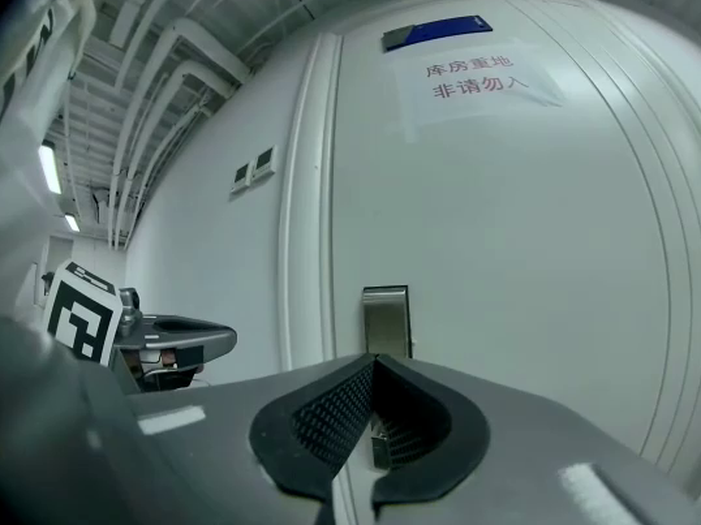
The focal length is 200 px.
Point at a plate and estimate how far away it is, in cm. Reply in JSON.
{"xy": [385, 319], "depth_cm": 27.4}
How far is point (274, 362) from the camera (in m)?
0.35
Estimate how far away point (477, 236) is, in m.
0.25
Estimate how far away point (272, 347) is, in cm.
36.0
